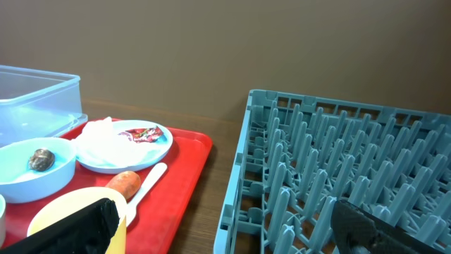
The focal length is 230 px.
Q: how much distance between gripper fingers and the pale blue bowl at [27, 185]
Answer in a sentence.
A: The gap is 32.7 cm.
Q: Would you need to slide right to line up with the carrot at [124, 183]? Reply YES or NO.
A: NO
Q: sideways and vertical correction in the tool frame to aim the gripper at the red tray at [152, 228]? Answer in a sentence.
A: Move the gripper 9.3 cm to the left and 17.4 cm down.
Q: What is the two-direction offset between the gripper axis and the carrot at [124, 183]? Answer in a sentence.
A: To center the carrot at [124, 183] on the tool axis, the gripper moves 14.0 cm to the left and 13.4 cm down.
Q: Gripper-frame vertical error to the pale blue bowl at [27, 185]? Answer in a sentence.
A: Go 12.2 cm down.
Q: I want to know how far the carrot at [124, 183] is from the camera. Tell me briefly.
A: Around 32.0 cm.
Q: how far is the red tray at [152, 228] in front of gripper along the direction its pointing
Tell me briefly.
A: About 14.3 cm along the axis.
